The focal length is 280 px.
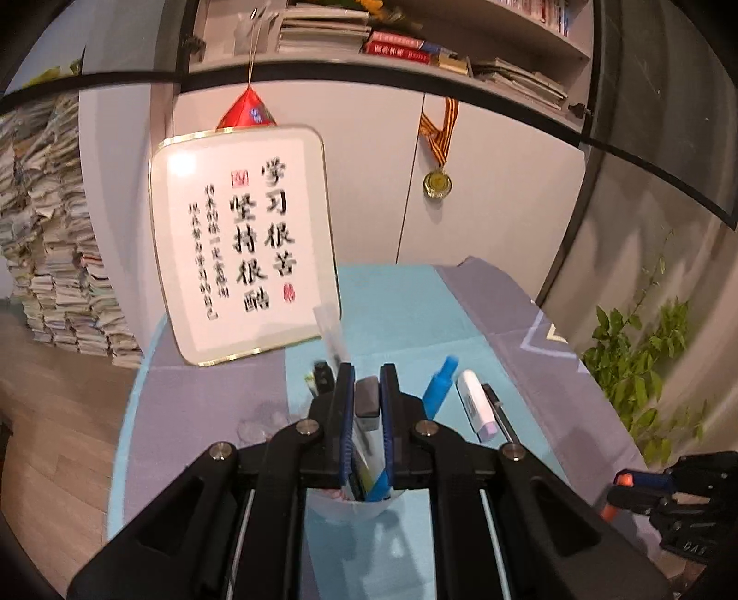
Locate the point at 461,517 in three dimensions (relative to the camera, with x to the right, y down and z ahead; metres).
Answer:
(0.019, 0.046, 0.045)

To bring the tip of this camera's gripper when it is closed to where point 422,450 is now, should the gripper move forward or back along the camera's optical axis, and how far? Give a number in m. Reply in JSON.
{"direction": "back", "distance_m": 0.058}

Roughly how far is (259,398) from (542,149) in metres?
0.797

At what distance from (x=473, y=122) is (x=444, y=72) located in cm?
13.1

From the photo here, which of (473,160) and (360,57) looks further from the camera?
(473,160)

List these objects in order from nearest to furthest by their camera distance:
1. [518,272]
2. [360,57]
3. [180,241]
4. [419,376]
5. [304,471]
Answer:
[304,471] → [180,241] → [419,376] → [360,57] → [518,272]

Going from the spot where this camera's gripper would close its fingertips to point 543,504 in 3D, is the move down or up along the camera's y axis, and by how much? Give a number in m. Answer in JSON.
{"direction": "down", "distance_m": 0.017}

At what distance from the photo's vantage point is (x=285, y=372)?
280mm

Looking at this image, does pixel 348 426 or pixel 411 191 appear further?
pixel 411 191

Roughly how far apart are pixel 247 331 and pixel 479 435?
10.28 inches

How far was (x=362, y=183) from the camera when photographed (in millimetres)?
567

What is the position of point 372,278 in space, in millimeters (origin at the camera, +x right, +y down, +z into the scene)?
(3, -35, 438)

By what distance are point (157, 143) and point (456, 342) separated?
654 mm

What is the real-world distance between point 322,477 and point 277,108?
1.903 ft

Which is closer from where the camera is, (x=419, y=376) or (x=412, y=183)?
(x=419, y=376)

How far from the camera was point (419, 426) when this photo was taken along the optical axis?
3.09 inches

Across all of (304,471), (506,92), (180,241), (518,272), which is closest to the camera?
(304,471)

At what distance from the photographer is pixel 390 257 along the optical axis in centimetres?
69.4

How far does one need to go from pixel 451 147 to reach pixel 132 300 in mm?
879

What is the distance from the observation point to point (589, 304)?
72.1 centimetres

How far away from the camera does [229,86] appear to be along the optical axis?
38.1 centimetres

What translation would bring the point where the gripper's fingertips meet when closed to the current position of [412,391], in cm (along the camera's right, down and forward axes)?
(4.3, 5.9, 15.1)

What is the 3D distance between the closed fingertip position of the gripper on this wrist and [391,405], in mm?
40

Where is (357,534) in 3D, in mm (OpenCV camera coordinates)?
(-10, 179, 162)

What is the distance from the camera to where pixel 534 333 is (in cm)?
37.7

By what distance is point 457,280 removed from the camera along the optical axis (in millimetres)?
470

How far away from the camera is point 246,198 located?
0.840ft
